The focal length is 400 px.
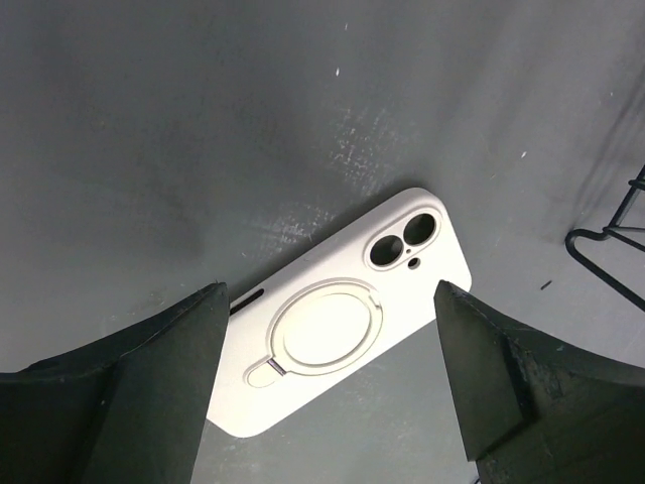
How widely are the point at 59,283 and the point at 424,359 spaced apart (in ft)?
0.64

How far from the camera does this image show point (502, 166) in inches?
7.43

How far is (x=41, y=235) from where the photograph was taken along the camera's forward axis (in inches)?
5.42

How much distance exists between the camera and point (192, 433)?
0.11 m

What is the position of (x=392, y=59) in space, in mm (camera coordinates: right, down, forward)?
(24, -69, 147)

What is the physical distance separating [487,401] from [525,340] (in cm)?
2.1

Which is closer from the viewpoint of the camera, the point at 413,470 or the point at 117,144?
the point at 117,144

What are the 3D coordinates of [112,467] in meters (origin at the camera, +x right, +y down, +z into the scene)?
(-0.042, 0.044, 0.076)

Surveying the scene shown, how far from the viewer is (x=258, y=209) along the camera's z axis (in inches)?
6.26

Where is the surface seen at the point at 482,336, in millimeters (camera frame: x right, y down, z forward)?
(40, 24, 102)

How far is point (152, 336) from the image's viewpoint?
0.09 m

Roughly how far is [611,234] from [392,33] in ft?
0.53

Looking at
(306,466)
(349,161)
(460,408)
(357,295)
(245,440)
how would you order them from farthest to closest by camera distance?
1. (306,466)
2. (245,440)
3. (357,295)
4. (349,161)
5. (460,408)

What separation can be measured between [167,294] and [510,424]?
135 millimetres

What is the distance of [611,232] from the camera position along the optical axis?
0.21m

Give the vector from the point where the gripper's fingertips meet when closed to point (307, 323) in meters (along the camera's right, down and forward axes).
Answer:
(-0.010, 0.018, 0.033)

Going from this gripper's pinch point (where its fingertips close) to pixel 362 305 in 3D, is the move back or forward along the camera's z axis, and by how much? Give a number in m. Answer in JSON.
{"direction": "forward", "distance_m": 0.039}

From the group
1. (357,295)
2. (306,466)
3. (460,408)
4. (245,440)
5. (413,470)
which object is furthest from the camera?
(413,470)

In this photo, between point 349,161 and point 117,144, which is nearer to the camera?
point 117,144

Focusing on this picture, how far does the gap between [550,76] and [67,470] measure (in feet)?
0.69

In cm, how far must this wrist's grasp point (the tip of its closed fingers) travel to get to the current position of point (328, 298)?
3.0

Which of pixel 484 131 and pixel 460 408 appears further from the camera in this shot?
pixel 484 131

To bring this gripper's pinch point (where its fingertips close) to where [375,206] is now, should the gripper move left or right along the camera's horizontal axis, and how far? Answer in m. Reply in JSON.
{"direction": "right", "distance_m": 0.020}

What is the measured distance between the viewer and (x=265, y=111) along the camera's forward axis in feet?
0.47

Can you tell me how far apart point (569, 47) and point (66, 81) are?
0.20 m

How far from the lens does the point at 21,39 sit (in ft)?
0.36

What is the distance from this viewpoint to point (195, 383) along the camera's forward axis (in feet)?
0.38
